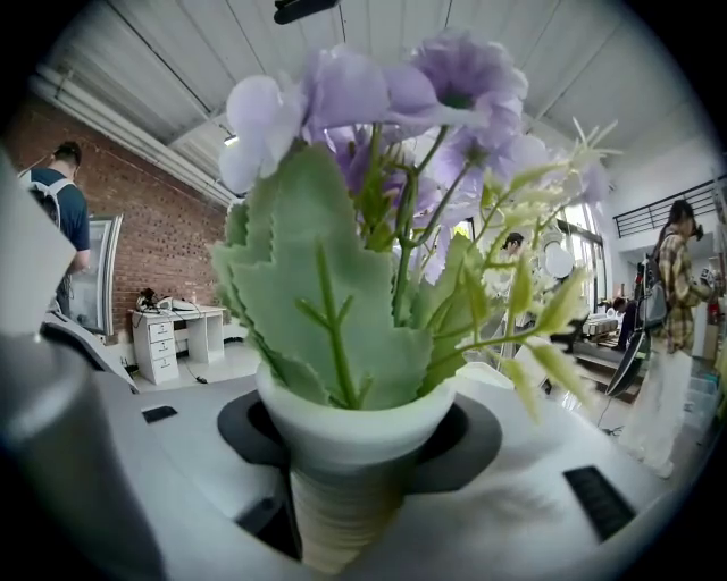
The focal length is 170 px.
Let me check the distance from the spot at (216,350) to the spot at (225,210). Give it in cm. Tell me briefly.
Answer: Between the spot at (216,350) and the spot at (225,210), the distance is 240.7 cm.
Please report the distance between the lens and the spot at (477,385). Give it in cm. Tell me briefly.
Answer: Looking through the camera, the spot at (477,385) is about 25.2 cm away.
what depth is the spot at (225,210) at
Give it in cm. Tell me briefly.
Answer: Seen from the camera, the spot at (225,210) lies at a depth of 249.5 cm.
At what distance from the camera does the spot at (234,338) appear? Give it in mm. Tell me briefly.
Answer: In camera coordinates, the spot at (234,338) has a depth of 2814 mm.
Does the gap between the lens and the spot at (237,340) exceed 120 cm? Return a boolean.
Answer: True
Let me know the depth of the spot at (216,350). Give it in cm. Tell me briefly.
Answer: The depth of the spot at (216,350) is 199.8 cm.
